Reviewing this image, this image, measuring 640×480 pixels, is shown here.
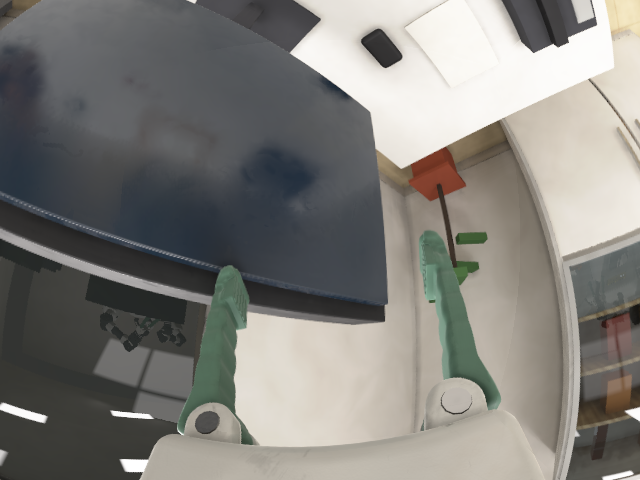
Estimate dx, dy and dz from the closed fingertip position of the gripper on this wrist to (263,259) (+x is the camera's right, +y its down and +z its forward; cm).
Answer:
(-5.4, -0.4, 3.4)

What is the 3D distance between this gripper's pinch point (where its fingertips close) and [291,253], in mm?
65

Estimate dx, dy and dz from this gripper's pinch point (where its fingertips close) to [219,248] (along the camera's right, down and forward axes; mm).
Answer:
(-84, -14, 11)

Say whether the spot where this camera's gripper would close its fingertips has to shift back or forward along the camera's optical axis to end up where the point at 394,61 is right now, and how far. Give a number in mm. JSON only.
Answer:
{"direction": "forward", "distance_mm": 299}

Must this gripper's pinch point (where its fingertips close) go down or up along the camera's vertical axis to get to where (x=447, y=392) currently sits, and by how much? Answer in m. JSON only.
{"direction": "down", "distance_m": 0.023}

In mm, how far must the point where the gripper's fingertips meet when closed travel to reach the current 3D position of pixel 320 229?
94

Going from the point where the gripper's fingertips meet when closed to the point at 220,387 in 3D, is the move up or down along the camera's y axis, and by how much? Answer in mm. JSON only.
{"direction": "down", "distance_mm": 38}

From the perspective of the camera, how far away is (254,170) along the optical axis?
229 millimetres

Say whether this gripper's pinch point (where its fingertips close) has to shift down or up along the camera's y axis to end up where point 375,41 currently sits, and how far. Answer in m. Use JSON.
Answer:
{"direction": "up", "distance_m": 0.455}

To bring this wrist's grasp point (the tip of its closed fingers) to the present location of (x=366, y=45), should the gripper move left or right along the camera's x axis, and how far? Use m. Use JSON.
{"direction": "right", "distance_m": 0.096}

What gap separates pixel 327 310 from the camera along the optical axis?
262mm

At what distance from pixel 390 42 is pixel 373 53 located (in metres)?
0.049

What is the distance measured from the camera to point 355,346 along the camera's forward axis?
4.259ft

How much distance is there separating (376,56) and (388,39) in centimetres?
5.3

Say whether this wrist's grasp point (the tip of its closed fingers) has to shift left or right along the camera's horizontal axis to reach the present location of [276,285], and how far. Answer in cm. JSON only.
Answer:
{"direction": "left", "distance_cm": 4.5}

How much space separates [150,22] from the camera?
17.8cm

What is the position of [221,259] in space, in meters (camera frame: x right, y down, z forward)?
(-0.075, 0.015, 0.185)

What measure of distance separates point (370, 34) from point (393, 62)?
0.294 ft

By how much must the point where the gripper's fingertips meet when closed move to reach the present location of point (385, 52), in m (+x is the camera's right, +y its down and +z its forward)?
(0.141, -0.444, 0.280)

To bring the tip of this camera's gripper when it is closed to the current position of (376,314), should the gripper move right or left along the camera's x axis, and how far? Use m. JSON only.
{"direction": "right", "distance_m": 0.066}
